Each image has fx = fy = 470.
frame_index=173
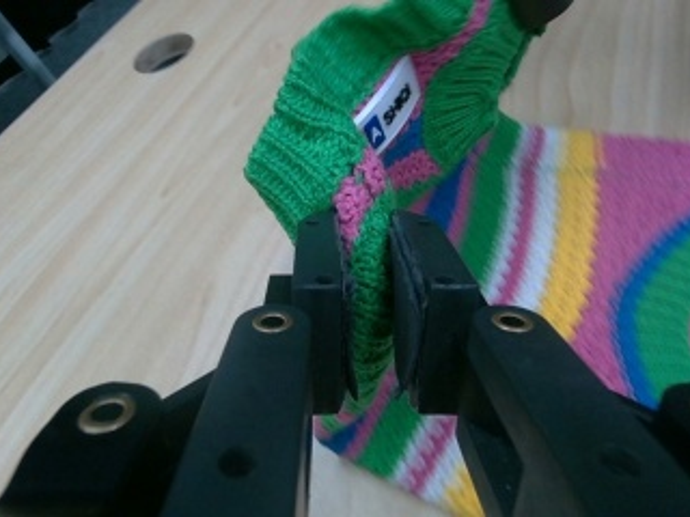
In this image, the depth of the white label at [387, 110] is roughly 0.118 meters.
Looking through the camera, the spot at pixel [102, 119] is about 0.317 meters away.
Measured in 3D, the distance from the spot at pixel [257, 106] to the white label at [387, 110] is 0.188 meters.
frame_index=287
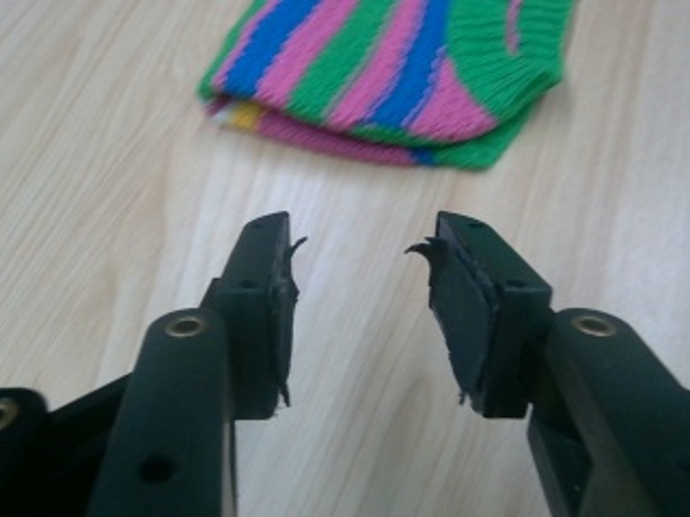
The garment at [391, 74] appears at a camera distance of 0.179 meters.
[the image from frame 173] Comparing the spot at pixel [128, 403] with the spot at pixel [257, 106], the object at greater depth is the spot at pixel [257, 106].
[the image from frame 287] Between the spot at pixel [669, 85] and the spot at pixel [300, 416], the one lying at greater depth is the spot at pixel [669, 85].
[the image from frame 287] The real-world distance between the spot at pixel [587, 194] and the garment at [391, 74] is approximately 0.084 meters.
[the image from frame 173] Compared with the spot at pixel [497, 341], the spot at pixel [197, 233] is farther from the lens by 0.168 meters.
